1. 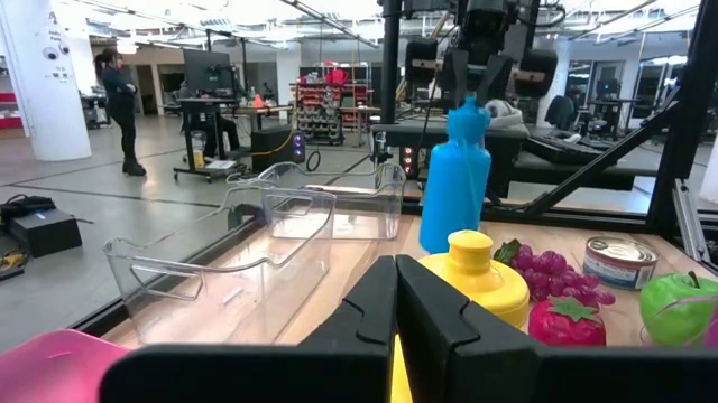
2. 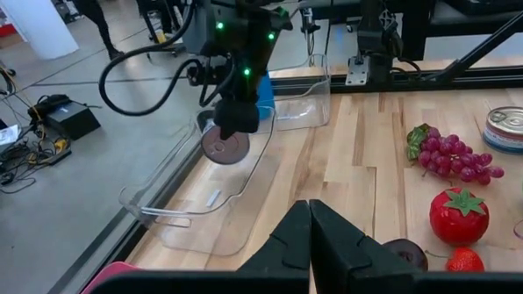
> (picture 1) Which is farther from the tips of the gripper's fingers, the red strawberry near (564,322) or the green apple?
The green apple
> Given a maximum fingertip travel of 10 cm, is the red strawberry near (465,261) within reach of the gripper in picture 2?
No
